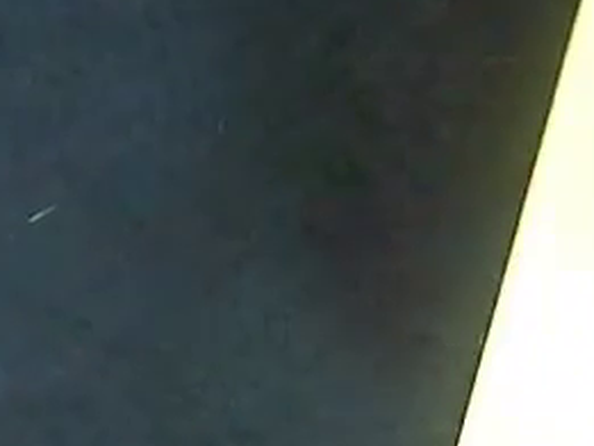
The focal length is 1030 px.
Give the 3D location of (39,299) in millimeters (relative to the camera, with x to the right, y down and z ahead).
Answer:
(-38, 12, 158)

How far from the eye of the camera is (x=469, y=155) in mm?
127

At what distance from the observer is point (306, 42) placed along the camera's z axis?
0.435 feet

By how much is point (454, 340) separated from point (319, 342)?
0.019 meters

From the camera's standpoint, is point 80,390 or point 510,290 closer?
point 510,290

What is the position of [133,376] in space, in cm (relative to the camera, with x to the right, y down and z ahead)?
(-2.4, 2.3, 15.5)

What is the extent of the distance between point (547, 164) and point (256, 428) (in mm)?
57

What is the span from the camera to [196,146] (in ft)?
0.466

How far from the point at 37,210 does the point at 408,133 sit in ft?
0.188

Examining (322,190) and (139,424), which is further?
(139,424)

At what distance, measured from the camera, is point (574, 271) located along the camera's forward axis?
12.6cm

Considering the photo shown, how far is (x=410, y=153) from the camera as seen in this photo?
0.427ft

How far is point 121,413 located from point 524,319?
2.51 inches

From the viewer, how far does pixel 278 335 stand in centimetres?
14.4

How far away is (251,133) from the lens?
0.454 ft

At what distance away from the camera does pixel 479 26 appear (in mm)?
123

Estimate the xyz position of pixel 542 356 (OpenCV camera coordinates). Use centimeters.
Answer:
(3.1, 1.7, 13.0)

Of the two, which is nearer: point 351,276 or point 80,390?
point 351,276

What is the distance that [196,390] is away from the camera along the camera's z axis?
0.151 meters

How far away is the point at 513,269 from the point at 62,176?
6.5cm
